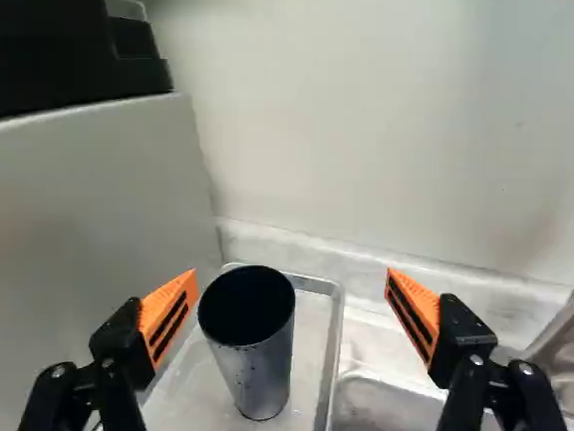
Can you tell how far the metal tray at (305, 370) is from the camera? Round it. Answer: It's about 32 centimeters away.
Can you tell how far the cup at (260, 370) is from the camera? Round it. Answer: It's about 21 centimeters away.
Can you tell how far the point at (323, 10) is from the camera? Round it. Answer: It's about 27 centimeters away.
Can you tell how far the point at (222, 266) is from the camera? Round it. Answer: It's about 46 centimeters away.
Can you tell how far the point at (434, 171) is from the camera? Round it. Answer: It's about 31 centimeters away.
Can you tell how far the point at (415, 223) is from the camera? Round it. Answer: It's about 36 centimeters away.
